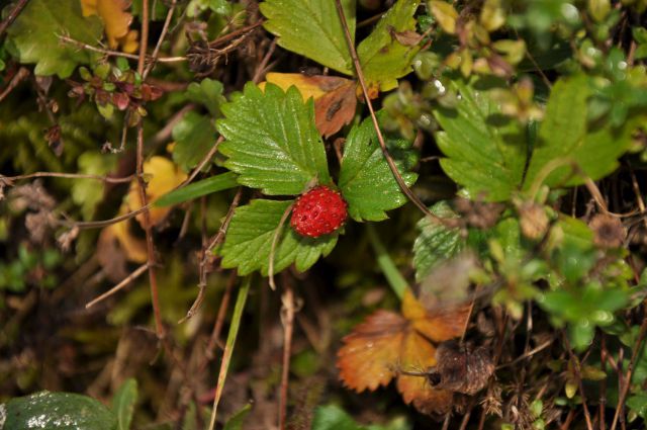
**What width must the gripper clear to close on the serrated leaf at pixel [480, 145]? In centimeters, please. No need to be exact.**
Just about 2 centimeters.

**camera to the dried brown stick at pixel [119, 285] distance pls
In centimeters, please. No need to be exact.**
It's about 26 centimeters away.

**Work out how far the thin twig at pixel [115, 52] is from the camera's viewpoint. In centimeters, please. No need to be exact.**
The thin twig at pixel [115, 52] sits about 26 centimeters away.

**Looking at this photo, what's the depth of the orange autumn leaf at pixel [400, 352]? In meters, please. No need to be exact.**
About 0.25 meters.

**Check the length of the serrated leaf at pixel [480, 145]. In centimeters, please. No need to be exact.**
I'd say 3 centimeters.

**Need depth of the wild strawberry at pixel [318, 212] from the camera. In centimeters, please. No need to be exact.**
It's about 23 centimeters away.

